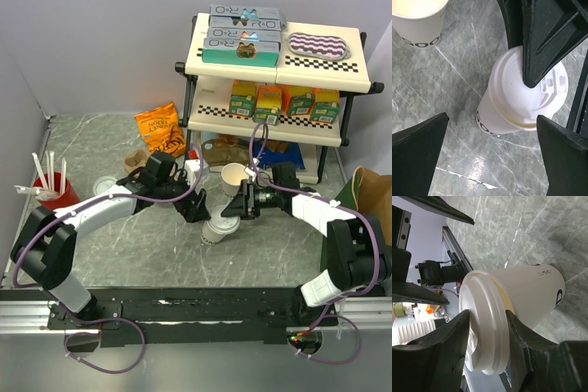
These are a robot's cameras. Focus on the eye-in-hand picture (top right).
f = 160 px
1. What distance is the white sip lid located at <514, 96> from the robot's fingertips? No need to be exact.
About 3 centimeters.
